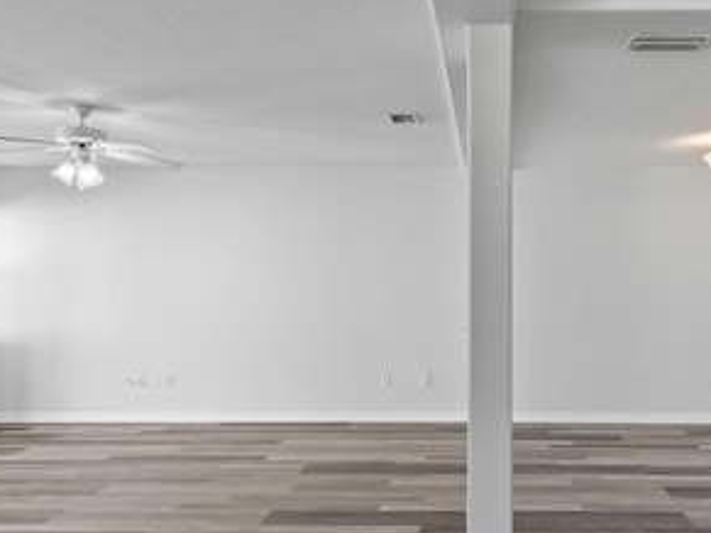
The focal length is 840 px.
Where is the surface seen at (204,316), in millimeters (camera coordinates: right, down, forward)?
(-1412, 477, 8369)

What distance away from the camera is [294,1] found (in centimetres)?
325

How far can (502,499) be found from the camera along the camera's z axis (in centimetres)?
328

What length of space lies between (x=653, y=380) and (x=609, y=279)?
1045 millimetres

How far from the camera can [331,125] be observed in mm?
5955

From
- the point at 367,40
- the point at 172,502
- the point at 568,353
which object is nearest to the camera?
the point at 367,40

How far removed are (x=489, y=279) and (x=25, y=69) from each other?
8.84 ft

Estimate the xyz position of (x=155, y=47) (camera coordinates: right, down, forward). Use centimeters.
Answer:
(-90, -100, 403)

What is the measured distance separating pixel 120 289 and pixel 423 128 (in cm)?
387

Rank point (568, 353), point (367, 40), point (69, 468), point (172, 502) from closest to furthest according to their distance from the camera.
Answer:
point (367, 40) < point (172, 502) < point (69, 468) < point (568, 353)

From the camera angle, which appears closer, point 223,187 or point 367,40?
point 367,40

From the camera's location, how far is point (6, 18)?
3.61 metres

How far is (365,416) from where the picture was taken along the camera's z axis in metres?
8.11

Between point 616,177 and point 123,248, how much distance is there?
4.78 metres

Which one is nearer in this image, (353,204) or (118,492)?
(118,492)

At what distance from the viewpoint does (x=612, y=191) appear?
7.78 metres

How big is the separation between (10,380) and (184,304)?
6.02 feet

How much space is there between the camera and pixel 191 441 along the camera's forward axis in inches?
292

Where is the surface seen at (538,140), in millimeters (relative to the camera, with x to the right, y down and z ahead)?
(1409, -965, 6323)

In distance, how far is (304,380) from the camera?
824 cm

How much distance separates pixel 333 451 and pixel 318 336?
1.57 meters

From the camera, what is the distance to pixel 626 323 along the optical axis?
777 cm

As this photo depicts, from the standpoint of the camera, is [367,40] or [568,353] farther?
[568,353]
